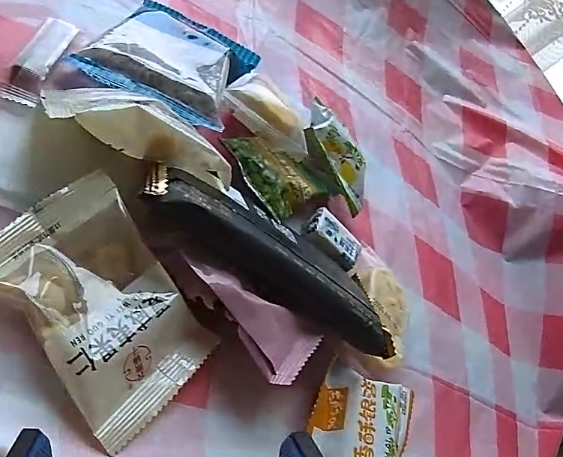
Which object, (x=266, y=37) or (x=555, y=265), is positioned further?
(x=555, y=265)

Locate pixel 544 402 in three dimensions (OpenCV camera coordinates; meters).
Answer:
(0.292, 0.160, 0.413)

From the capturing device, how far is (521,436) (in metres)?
0.37

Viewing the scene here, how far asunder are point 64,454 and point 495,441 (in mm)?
336

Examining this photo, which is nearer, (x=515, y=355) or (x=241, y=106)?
(x=241, y=106)

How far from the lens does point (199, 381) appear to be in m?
0.17

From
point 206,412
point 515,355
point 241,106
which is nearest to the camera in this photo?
point 206,412

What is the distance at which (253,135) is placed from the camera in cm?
24.1

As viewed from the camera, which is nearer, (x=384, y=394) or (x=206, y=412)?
(x=206, y=412)

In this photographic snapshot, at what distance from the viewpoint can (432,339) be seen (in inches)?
12.02

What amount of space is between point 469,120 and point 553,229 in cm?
14.9

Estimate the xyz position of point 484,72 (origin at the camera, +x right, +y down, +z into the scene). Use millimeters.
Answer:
(271, -209, 540)

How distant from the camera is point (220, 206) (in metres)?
0.17

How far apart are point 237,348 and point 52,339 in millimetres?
84

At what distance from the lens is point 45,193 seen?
6.39 inches

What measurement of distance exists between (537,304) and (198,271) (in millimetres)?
423

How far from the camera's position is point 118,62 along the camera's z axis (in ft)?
0.67

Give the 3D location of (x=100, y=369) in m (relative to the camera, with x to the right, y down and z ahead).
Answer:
(-0.056, 0.043, 0.130)

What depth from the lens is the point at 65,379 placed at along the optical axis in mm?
126

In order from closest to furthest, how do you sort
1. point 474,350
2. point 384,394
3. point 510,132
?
1. point 384,394
2. point 474,350
3. point 510,132

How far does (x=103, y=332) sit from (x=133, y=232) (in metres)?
0.04

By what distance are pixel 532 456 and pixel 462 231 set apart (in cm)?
23.1

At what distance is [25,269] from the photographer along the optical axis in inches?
5.16
